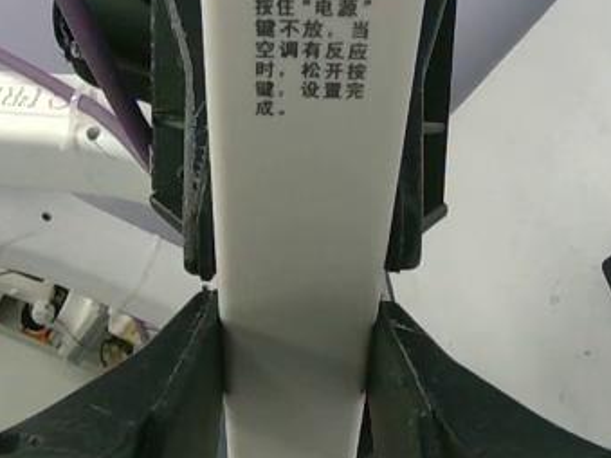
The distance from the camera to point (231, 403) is 14.4 cm.
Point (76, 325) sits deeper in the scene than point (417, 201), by 143.4 cm.
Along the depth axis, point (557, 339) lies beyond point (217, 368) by 33.3 cm.
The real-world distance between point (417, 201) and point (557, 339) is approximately 37.8 cm.
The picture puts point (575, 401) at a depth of 42.9 cm.
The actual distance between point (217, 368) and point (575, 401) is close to 35.7 cm.
